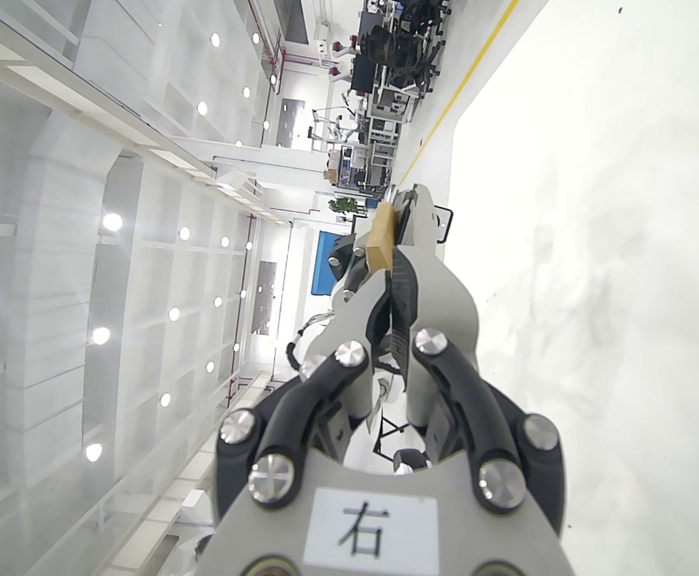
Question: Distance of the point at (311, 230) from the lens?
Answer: About 6.72m.

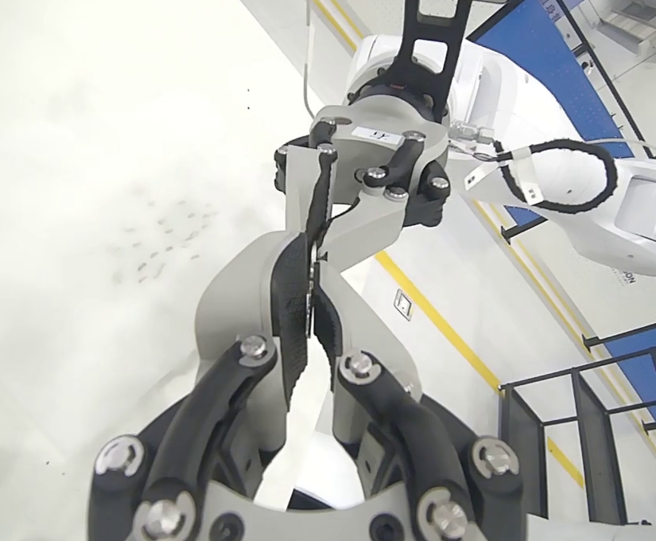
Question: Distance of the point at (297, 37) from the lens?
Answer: About 2.21m.

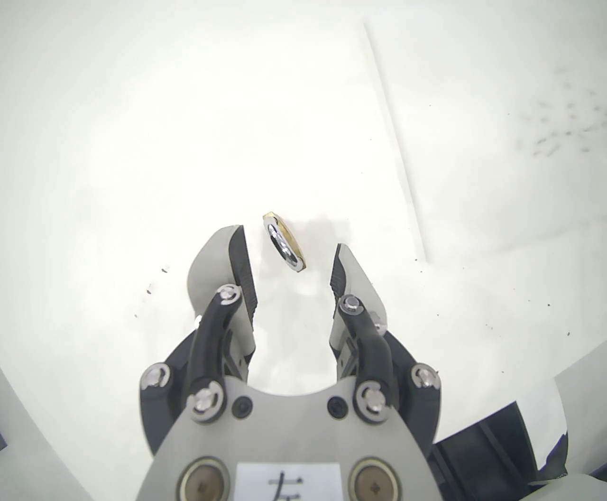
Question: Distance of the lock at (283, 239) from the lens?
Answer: About 0.15m.

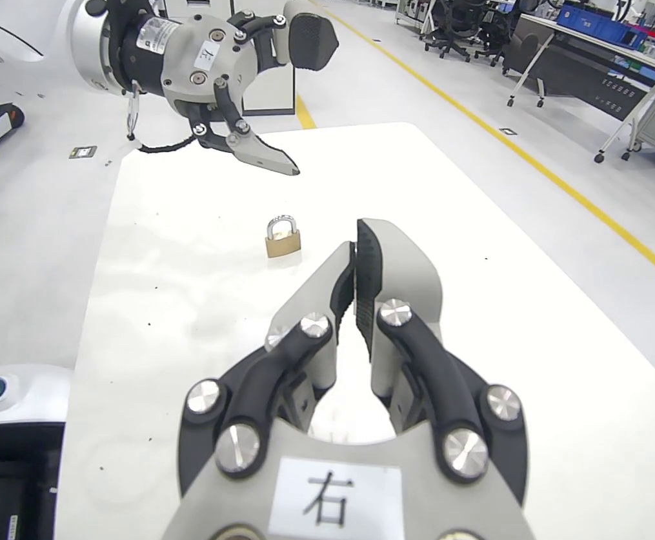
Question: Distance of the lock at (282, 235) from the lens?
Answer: About 0.39m.

